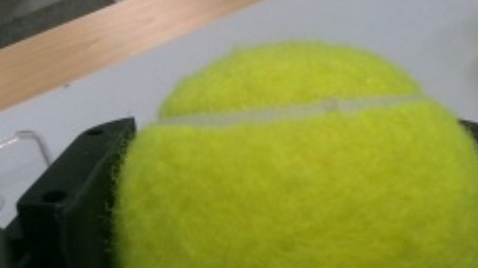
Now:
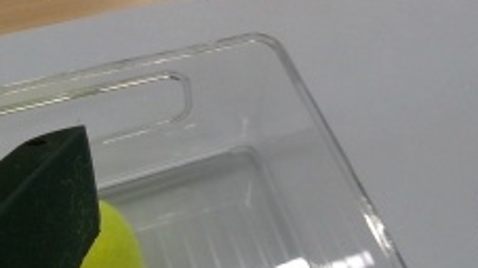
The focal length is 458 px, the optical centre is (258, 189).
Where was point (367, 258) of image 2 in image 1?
out of view
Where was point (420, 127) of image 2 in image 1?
hidden
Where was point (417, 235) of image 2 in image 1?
out of view
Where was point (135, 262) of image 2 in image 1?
out of view
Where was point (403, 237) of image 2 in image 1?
out of view
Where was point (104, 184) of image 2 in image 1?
out of view
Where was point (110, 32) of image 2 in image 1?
out of view
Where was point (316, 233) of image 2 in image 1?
out of view
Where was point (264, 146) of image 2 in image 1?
hidden
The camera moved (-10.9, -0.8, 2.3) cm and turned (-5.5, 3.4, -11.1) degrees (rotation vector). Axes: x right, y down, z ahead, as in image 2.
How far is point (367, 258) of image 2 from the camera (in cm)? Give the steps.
In image 1: out of view, so can't triangulate
Depth by eye ~ 21.6 cm
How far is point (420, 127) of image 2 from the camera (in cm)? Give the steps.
In image 1: hidden, so can't triangulate
Depth by eye ~ 25.4 cm
